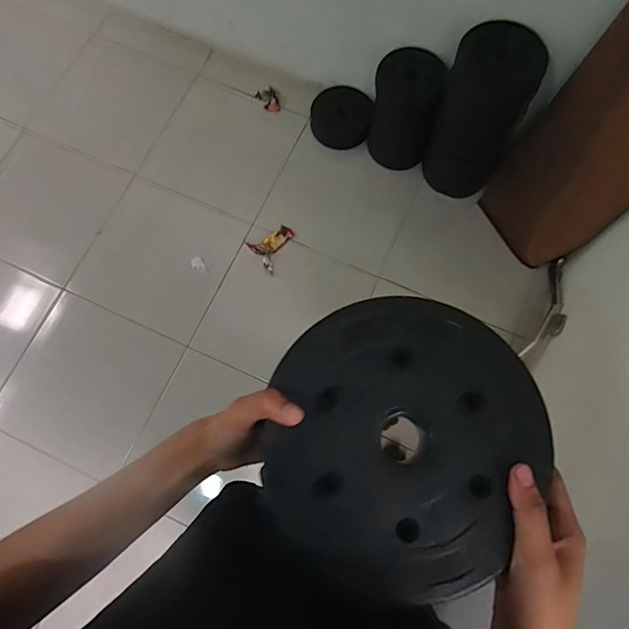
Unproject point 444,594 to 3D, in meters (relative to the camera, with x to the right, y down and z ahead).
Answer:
(0.075, 0.163, 0.273)

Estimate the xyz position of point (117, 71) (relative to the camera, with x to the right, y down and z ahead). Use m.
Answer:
(-0.647, -0.797, 1.538)

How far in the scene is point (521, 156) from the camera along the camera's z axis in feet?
3.984

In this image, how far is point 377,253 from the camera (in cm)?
138.1

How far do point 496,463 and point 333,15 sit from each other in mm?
1385

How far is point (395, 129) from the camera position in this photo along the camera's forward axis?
135.7 cm

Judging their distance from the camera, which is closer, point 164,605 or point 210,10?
point 164,605

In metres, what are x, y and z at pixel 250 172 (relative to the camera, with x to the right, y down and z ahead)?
(-0.199, -0.441, 1.455)

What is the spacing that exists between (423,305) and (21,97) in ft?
7.035

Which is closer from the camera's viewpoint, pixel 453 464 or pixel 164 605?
pixel 453 464

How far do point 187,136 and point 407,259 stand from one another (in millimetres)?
791

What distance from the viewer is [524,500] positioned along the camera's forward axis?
269 millimetres

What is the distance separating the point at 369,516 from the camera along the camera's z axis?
0.277 m

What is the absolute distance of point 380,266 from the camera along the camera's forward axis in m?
1.377

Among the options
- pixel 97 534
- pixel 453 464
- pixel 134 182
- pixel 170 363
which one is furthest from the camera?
pixel 134 182

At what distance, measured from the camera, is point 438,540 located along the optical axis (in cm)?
27.3

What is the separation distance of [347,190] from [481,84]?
439 mm

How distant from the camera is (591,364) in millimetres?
1070

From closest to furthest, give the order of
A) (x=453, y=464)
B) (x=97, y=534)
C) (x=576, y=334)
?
(x=453, y=464), (x=97, y=534), (x=576, y=334)

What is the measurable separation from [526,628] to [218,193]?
1.360m

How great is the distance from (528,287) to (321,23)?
0.941m

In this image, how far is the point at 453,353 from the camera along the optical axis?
297mm

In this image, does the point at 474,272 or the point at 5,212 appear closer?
the point at 474,272
